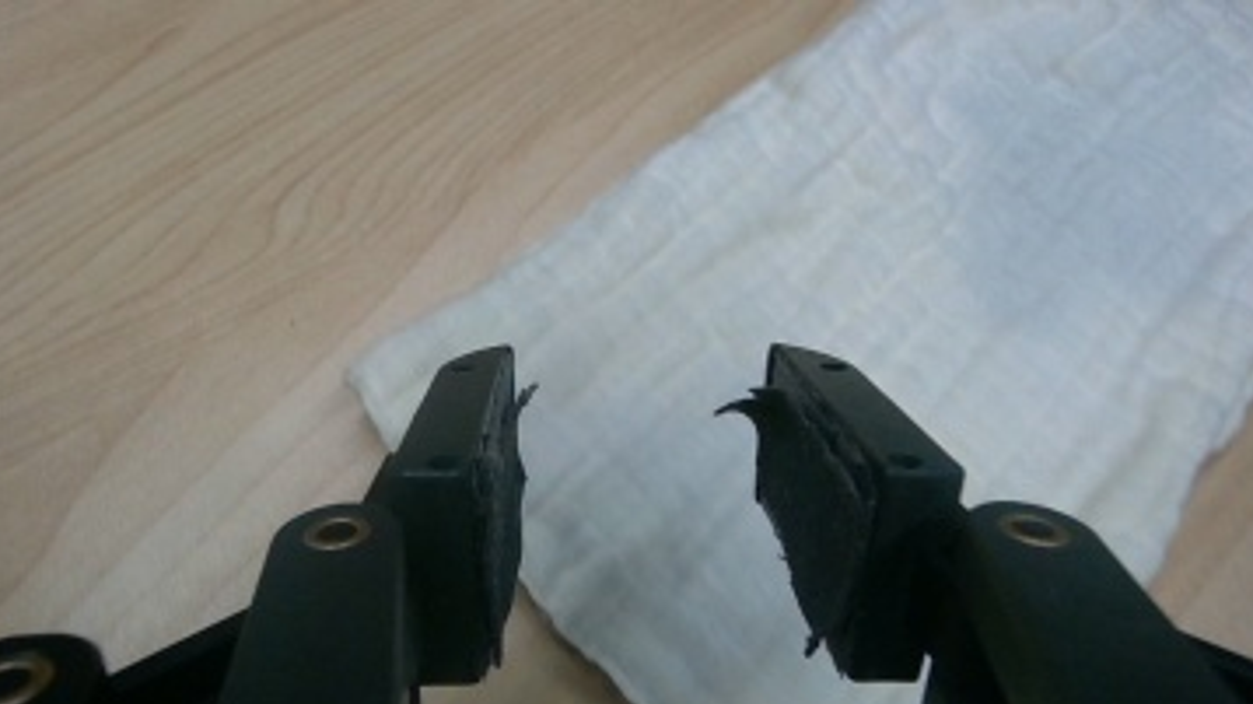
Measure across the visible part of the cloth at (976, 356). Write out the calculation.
True size ≈ 14.9 cm
Endpoints: (742, 93), (1159, 561)
Size in the image = sqrt((1159 - 742)^2 + (561 - 93)^2) = 627 px
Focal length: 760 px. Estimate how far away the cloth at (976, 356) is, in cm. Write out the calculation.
Depth = focal length * true size / size in the image = 760 * 14.9 / 627 = 18.1 cm
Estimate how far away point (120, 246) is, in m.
0.175
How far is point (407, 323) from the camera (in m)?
0.170
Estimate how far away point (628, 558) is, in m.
0.149
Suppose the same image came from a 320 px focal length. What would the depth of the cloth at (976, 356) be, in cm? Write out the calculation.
Depth = focal length * true size / size in the image = 320 * 14.9 / 627 = 7.6 cm
